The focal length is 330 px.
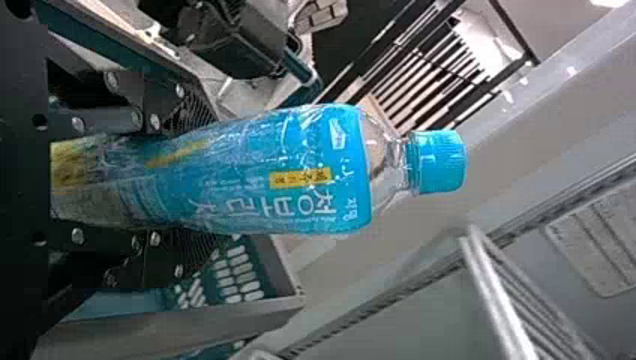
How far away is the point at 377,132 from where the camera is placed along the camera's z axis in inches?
4.38

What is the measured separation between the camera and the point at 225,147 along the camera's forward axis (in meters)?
0.117

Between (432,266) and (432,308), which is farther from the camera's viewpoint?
(432,308)

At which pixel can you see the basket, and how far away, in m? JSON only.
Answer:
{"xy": [173, 330], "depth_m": 0.170}

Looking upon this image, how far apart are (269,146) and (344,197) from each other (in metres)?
0.030

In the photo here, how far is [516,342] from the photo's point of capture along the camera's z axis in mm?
177

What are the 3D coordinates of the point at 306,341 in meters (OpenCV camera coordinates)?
(-0.019, 0.192, 0.383)

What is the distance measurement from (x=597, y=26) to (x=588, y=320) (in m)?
0.299

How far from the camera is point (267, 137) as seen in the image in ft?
0.360

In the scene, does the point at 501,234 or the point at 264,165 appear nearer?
the point at 264,165

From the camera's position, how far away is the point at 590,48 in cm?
20.6

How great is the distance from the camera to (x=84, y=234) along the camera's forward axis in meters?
0.100

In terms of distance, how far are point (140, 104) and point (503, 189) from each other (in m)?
0.250

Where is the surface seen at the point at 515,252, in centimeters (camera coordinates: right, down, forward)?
(17.1, 6.6, 28.7)

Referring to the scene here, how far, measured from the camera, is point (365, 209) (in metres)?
0.107

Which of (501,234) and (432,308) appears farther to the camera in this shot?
(432,308)

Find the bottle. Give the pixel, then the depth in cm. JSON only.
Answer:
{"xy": [300, 173], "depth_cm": 10.4}

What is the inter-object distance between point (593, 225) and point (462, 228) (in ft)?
0.348

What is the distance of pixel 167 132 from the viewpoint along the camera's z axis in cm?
13.6
